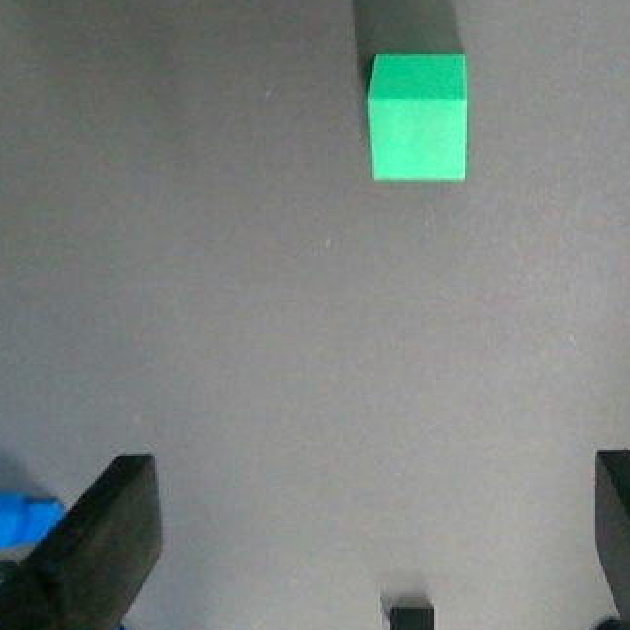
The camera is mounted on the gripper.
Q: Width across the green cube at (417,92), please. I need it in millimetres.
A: 34 millimetres
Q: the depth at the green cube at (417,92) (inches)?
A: 10.5 inches
